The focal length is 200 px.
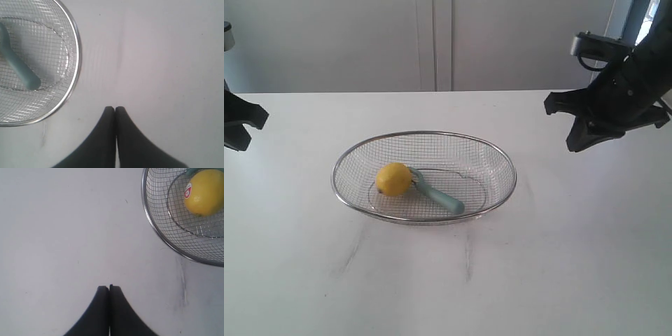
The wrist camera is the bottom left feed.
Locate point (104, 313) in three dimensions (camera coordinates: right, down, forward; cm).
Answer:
(-0.3, 2.6, 8.7)

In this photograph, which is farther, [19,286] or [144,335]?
[19,286]

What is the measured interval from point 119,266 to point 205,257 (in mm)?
134

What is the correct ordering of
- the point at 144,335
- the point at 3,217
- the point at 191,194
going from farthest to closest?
the point at 3,217 > the point at 191,194 > the point at 144,335

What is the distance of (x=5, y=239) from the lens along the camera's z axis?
0.30 m

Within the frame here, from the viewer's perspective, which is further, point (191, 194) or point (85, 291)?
point (85, 291)

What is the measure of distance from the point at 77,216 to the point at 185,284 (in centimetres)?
19.9

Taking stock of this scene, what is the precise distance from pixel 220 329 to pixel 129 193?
0.822 ft

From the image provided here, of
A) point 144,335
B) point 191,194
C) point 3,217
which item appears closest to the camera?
point 144,335

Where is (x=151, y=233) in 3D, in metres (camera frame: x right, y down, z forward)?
(0.062, -0.029, 0.318)

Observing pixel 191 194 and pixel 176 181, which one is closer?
pixel 191 194

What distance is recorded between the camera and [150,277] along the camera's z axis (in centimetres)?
31.2

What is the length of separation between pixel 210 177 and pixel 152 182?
0.08 meters

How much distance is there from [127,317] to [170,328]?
10.01 inches

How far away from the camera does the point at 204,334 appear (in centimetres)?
31.0

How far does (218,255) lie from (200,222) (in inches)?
2.30

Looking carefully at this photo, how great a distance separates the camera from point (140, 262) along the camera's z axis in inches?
12.32

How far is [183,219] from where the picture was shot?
316mm

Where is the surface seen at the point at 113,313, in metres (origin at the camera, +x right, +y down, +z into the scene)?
(0.001, 0.027, 0.088)

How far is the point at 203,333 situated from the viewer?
1.017 feet

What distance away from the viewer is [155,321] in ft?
1.01

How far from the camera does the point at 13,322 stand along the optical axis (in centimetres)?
29.3

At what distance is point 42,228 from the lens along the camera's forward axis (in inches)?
12.06
